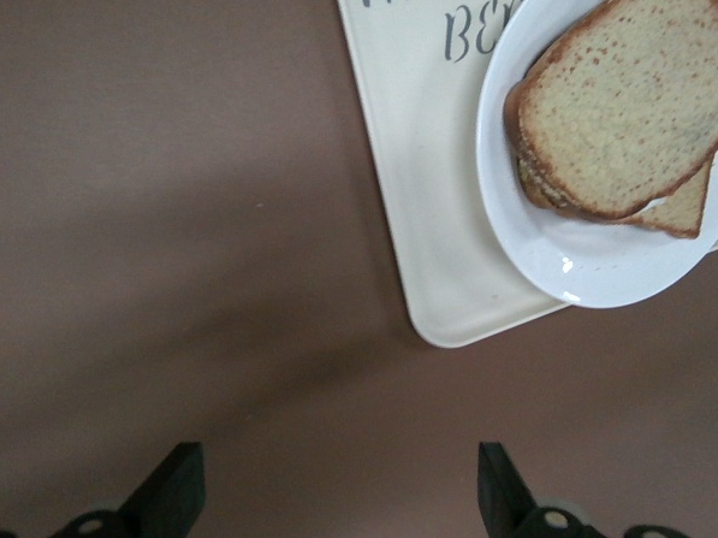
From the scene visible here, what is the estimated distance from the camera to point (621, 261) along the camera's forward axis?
13.22 inches

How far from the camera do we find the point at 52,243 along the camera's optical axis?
0.251 metres

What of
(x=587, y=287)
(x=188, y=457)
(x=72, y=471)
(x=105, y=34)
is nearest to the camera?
(x=188, y=457)

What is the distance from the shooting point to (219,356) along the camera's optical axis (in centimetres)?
28.6

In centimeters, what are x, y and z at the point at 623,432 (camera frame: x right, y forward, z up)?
(22.6, 38.6, -13.9)

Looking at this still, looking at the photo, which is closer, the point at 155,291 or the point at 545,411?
the point at 155,291

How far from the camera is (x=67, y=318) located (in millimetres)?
260

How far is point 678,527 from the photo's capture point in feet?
1.408

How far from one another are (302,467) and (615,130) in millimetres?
287

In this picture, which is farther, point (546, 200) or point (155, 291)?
point (546, 200)

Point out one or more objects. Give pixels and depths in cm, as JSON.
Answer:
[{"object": "plate", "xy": [561, 253], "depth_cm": 32.4}]

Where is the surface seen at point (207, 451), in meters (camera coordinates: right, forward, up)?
(-0.096, 0.295, -0.116)

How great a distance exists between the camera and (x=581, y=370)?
362mm

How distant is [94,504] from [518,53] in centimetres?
37.1

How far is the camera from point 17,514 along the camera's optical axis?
0.273m

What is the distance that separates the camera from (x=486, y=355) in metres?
0.336

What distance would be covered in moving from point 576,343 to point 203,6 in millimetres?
337

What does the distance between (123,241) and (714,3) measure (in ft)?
1.160
